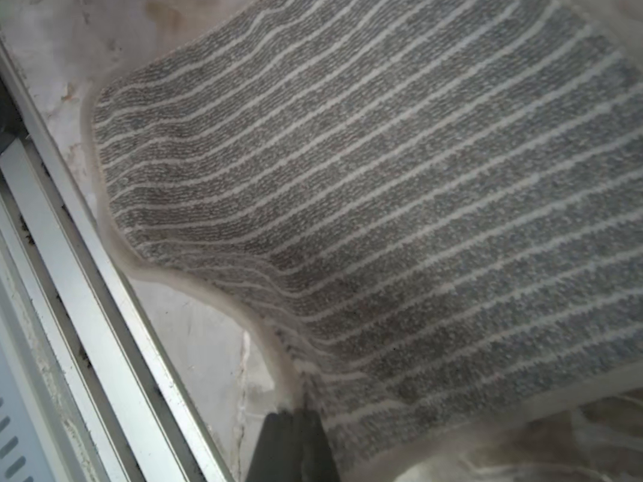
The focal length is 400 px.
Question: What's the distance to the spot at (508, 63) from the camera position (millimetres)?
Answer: ~165 millimetres

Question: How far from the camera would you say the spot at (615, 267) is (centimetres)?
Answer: ~15.6 centimetres

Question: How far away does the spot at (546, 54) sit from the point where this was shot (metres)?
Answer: ~0.162 metres

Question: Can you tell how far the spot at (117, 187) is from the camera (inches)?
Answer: ~8.2 inches

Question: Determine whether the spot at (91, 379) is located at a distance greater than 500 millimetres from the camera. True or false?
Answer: false

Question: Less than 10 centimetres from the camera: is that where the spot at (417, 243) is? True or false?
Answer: false

